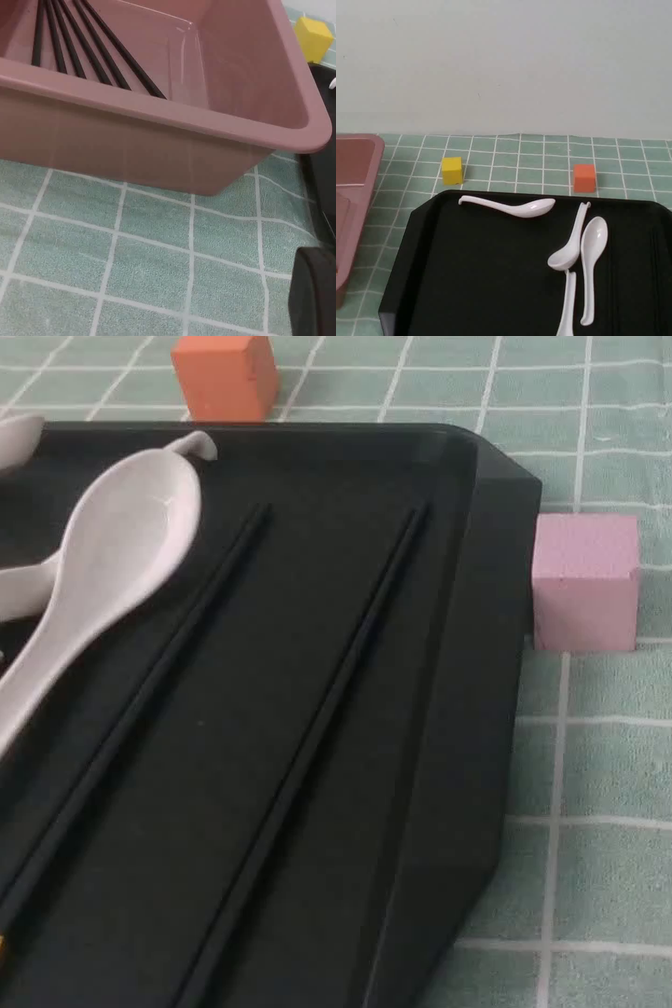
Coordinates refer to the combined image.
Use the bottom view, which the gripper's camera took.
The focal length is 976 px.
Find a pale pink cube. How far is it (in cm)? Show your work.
Location: (584, 581)
Edges: (585, 513), (585, 651)
Size in pixels = 651 - 513 = 138 px
Actual size ~ 4.7 cm
Distance from the camera = focal length * actual size / size in pixels = 976 * 4.7 / 138 = 33.2 cm
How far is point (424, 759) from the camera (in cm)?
27.0
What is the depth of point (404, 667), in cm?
32.6
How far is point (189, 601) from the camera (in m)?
0.358
